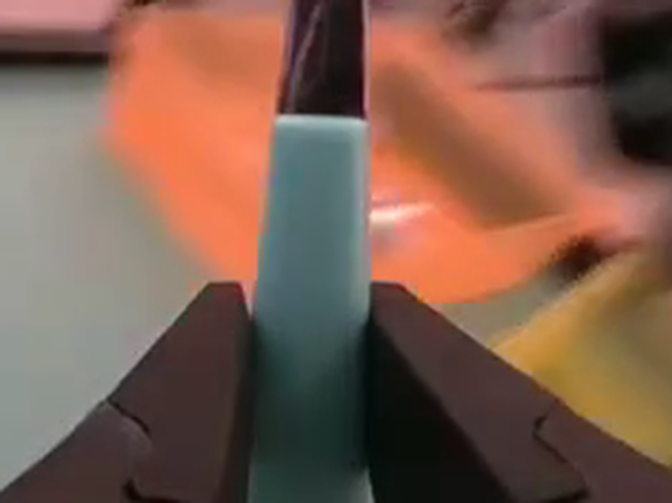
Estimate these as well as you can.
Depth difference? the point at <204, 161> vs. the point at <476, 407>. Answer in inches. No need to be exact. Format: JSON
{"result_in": 14}
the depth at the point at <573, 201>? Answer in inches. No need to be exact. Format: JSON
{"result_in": 23}
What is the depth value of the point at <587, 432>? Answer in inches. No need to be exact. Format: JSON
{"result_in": 3}
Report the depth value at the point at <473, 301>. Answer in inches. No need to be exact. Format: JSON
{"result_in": 21}
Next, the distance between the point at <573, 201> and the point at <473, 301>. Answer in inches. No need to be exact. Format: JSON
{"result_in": 4}
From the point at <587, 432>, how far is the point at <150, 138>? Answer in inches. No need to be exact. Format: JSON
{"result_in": 16}
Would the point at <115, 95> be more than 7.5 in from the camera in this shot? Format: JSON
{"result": true}
